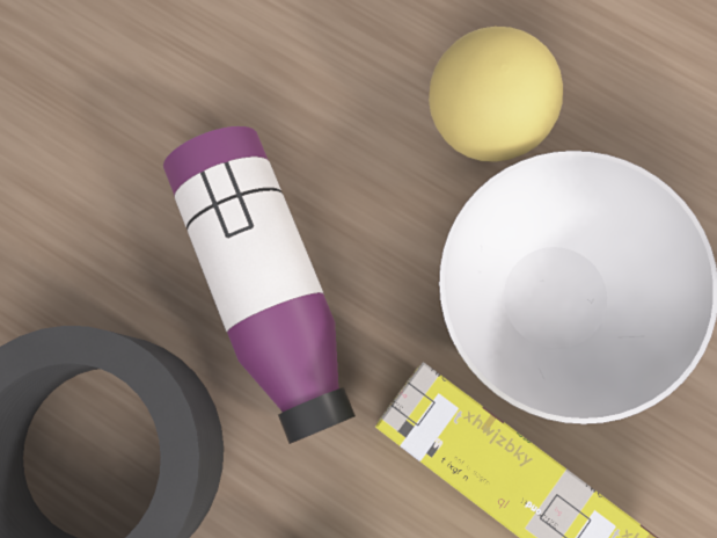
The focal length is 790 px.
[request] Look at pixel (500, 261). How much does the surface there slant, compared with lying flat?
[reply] Roughly 38 degrees
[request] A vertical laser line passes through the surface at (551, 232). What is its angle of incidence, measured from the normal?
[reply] Roughly 37 degrees
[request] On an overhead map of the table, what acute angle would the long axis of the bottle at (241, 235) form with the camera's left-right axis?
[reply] Roughly 67 degrees
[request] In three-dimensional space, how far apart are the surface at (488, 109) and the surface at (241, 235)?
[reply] Roughly 11 cm
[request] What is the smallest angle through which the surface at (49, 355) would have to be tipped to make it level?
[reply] Roughly 0 degrees
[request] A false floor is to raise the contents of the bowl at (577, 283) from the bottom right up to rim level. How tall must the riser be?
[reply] Roughly 4 cm
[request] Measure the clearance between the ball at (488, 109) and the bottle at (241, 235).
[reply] Roughly 7 cm
